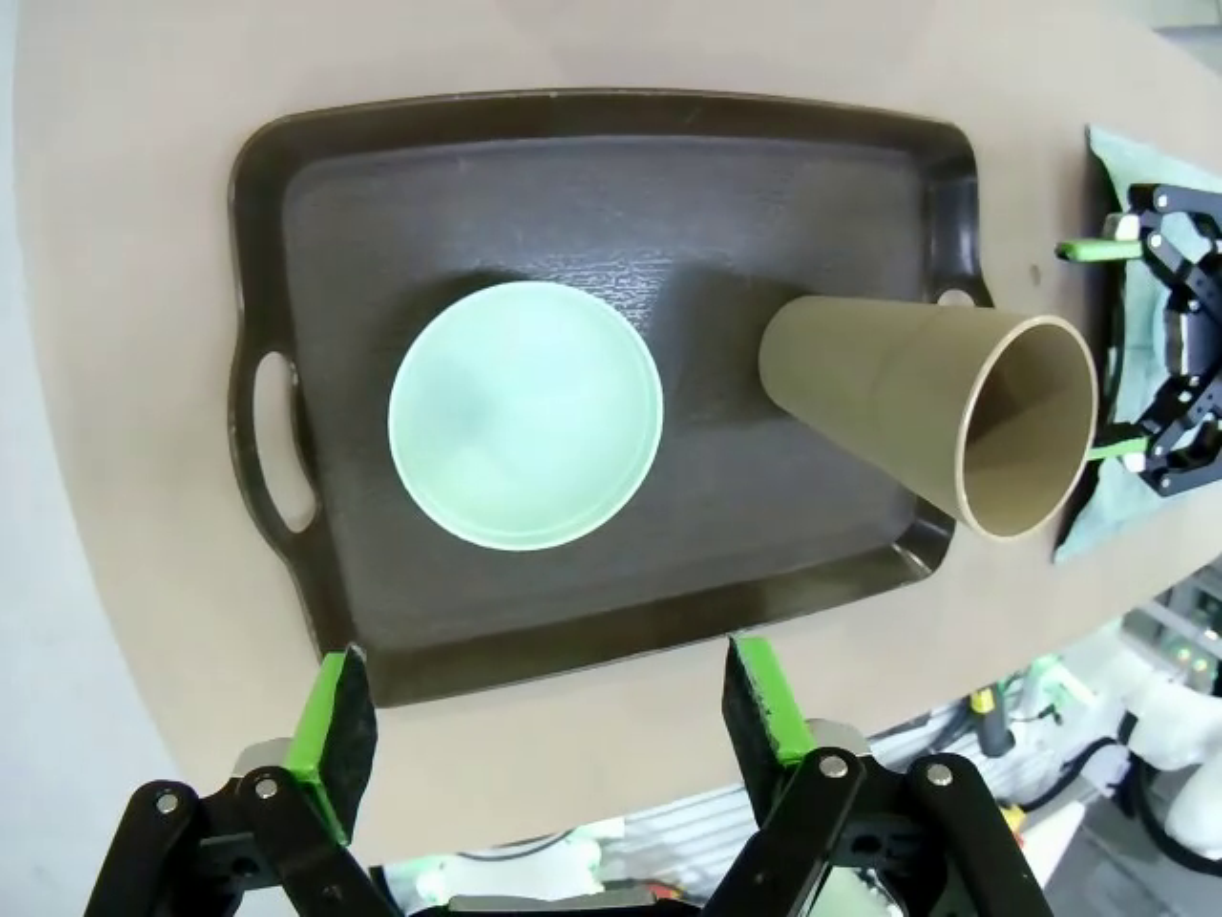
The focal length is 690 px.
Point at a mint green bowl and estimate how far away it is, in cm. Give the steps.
Position in the image: (524, 421)
Edge pixels: (388, 415), (661, 415)
Apparent size = 661 - 388 = 273 px
Physical size ≈ 11.4 cm
Distance from the camera = focal length · physical size / apparent size = 690 · 11.4 / 273 = 28.8 cm
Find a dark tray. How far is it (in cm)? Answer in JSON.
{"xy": [697, 209], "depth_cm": 32.8}
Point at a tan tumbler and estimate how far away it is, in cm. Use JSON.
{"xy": [969, 402], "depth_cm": 20.8}
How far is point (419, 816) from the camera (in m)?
0.401
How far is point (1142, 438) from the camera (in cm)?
25.8
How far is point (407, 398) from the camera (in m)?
0.268
